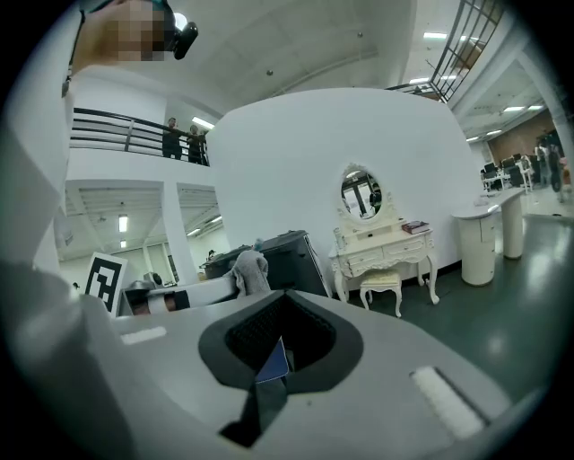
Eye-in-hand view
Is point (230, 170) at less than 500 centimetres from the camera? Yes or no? Yes.
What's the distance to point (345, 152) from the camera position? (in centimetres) 140.8
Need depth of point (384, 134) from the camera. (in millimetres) 1203
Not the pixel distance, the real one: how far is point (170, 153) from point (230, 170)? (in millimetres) 1312
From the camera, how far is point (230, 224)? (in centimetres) 222.8
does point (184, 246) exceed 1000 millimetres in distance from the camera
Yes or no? Yes.
